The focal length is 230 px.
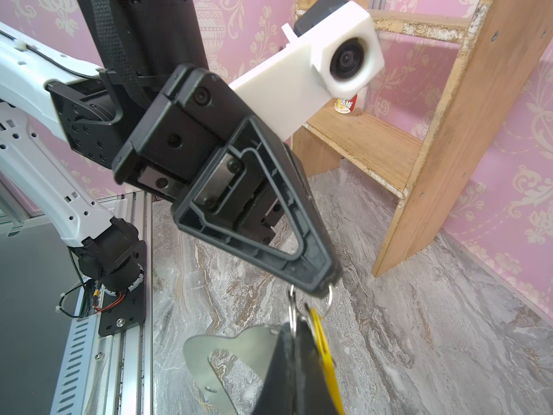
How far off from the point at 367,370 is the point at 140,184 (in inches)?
17.10

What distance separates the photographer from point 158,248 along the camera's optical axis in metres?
0.578

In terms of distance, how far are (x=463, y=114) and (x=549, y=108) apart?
0.247 m

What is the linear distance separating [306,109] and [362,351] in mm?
416

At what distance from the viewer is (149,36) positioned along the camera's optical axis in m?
0.143

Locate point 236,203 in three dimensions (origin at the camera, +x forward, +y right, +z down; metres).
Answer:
(0.124, -0.020, -0.002)

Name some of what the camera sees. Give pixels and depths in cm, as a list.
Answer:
- tiny yellow plastic key tag (323, 355): 7.8 cm

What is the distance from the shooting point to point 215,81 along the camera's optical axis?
10.6cm

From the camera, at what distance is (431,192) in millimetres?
397

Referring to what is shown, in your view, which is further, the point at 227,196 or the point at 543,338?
the point at 543,338

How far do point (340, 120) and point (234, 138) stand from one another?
55.1 centimetres

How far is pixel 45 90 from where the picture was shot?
0.199m

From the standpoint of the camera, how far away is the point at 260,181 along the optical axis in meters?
0.125

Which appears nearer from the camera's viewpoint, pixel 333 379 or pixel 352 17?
pixel 333 379

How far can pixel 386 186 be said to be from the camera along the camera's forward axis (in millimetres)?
404

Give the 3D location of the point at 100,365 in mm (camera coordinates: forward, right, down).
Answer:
(406, -283, 240)

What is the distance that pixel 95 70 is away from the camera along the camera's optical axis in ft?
0.770
